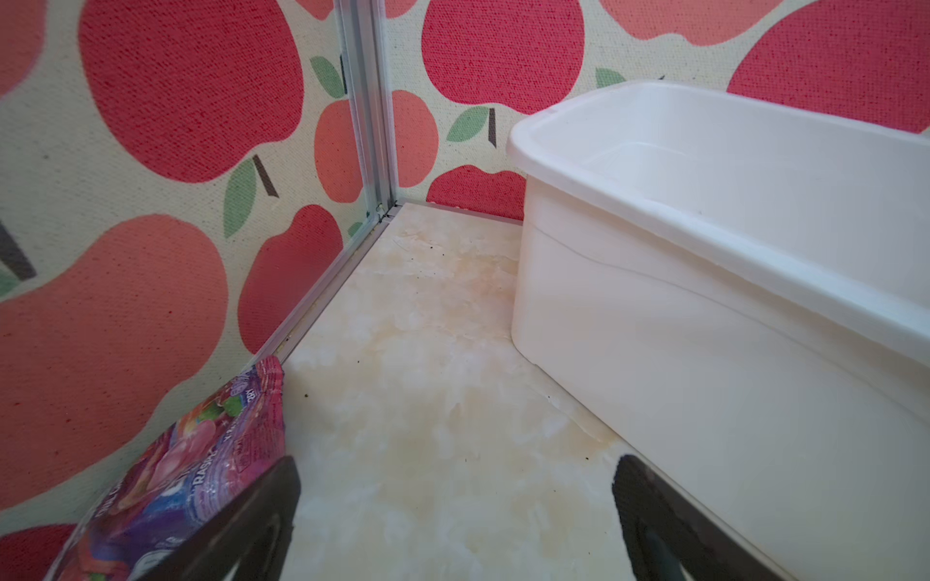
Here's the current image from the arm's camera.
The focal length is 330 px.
the white plastic bin at 721,307 horizontal offset from tool tip:
4.8 inches right
TCP to the white plastic bin at 721,307 along tool axis:
2.7 inches
